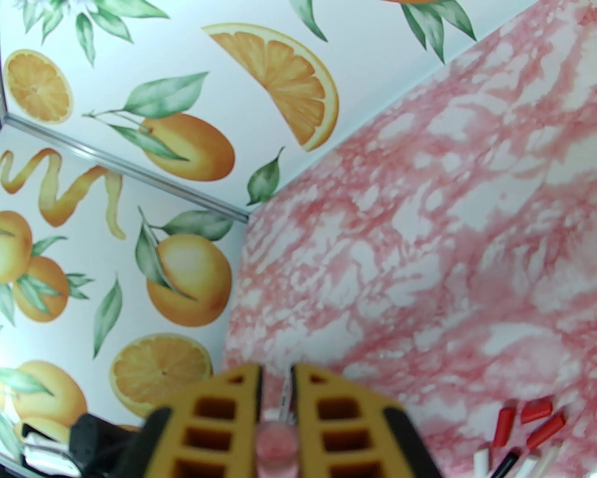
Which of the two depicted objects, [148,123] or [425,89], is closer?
[425,89]

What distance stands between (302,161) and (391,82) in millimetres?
306

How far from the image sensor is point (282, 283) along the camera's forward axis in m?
0.632

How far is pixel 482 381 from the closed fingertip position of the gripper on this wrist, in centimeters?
25.1

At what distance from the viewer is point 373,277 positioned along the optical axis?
416 mm

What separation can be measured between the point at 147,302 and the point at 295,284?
0.460 metres

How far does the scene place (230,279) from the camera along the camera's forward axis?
0.945m

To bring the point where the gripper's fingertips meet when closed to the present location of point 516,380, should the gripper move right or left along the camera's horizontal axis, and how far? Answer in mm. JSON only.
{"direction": "right", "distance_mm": 211}

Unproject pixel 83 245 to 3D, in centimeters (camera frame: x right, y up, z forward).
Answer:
(-54.9, -5.6, 73.2)

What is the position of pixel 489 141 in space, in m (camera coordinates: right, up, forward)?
(0.255, 0.103, 0.302)

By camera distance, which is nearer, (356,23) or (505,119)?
(505,119)

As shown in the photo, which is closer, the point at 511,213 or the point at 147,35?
the point at 511,213

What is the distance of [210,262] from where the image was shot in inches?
36.61

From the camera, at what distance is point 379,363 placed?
13.52 inches

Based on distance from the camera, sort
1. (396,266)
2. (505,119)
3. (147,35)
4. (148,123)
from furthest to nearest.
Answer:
1. (148,123)
2. (147,35)
3. (396,266)
4. (505,119)

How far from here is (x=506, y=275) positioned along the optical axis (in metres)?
0.240

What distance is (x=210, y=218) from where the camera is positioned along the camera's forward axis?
0.975 meters

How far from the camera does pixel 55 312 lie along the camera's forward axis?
632 millimetres

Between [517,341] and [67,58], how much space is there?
905mm

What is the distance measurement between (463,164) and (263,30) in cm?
37.6

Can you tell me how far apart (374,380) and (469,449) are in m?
0.167

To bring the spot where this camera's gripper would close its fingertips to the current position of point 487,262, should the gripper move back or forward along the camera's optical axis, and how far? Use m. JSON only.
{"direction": "forward", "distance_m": 0.177}

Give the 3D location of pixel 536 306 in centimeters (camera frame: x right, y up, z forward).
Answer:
(23.3, -7.4, 19.7)

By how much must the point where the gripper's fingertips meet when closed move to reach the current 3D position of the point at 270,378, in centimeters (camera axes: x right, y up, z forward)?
(-2.2, -24.0, 44.6)

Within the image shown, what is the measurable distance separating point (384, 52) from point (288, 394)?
1.943 ft

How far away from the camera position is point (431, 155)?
39.0 centimetres

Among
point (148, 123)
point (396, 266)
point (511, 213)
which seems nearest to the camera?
point (511, 213)
